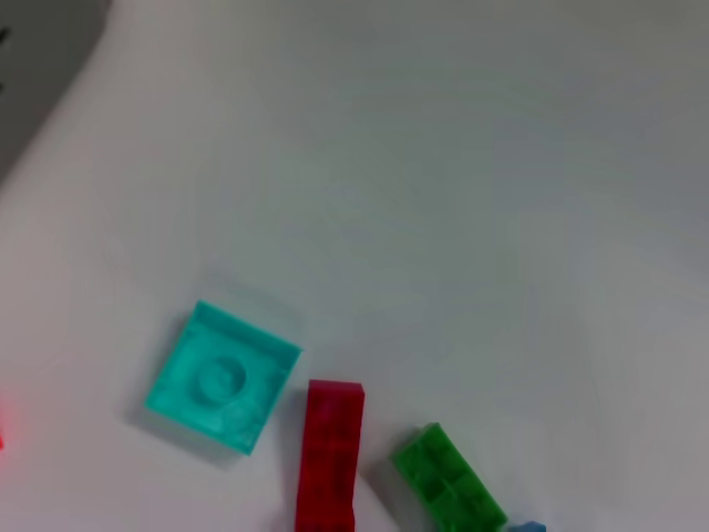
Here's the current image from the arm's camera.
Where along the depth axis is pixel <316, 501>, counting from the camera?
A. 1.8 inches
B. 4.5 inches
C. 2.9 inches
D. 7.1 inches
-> D. 7.1 inches
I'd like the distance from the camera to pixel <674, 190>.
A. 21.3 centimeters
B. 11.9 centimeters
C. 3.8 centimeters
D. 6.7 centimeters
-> A. 21.3 centimeters
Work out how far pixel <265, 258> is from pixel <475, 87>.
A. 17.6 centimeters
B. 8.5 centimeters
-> B. 8.5 centimeters
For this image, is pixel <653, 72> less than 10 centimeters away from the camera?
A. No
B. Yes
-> A. No
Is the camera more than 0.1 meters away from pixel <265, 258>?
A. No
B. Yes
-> B. Yes
